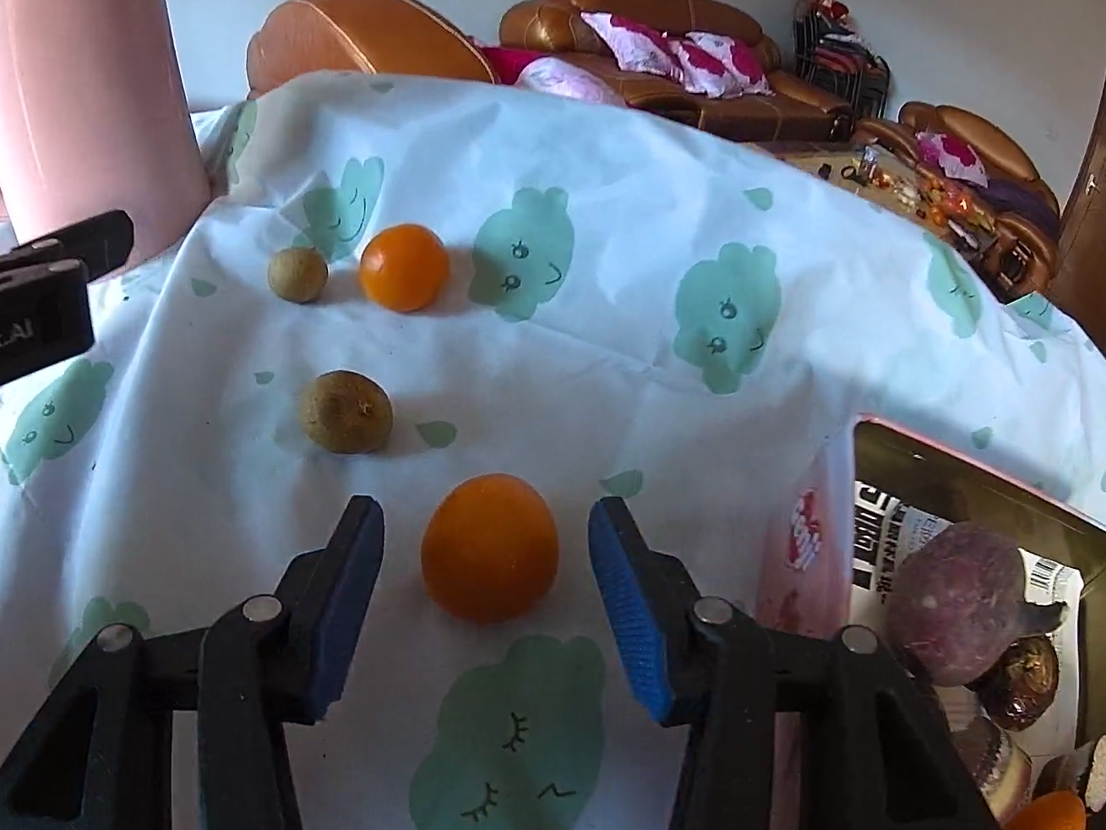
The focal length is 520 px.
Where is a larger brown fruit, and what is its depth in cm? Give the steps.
Position in the image: (344, 423)
Endpoints: (300, 409), (394, 416)
Size in pixels = √((394 − 300)² + (416 − 409)²) = 94 px
Physical size ≈ 2.9 cm
Depth = focal length × physical size / size in pixels = 520 × 2.9 / 94 = 16.0 cm
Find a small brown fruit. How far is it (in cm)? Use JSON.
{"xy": [297, 275], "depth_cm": 20.8}
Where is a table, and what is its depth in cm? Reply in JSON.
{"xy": [646, 199], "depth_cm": 21.0}
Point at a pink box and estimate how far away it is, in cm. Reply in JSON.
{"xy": [798, 554], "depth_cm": 11.4}
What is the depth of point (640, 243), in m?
0.21
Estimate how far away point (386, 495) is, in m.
0.15
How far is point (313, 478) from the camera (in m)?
0.15
